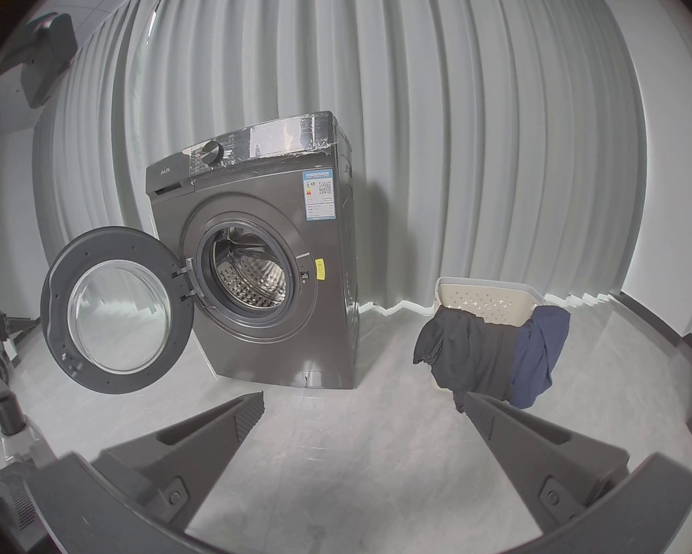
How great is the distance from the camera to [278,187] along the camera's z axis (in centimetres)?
46.0

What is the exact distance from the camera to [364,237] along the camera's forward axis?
3.537 ft

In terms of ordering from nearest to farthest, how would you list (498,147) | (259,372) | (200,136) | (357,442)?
(357,442), (259,372), (498,147), (200,136)

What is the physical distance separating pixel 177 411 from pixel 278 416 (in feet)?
1.45

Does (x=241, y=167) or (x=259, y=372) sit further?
(x=259, y=372)

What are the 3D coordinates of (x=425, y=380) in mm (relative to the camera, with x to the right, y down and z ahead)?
(302, 396, 727)

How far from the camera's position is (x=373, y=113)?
2.747 feet

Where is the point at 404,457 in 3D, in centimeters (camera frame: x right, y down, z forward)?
(16.2, 51.4, 47.2)

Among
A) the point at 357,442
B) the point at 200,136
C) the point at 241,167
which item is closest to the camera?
the point at 241,167

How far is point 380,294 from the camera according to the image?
3.871 feet

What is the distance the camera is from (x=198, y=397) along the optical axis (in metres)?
0.69

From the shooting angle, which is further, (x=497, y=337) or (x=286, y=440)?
(x=286, y=440)

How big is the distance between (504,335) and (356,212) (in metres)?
0.81

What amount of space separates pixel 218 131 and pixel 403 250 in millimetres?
1169

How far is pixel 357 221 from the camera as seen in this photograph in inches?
40.45

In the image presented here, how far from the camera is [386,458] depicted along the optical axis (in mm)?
477

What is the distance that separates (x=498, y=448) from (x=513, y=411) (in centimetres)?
1.7

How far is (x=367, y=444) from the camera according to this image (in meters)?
0.53

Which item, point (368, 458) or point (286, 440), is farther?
point (286, 440)

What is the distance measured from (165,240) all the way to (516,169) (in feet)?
5.07

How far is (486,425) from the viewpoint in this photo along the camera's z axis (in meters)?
0.07

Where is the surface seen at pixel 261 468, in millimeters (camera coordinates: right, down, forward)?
(-257, 552, 458)

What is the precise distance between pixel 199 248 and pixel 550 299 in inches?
75.68
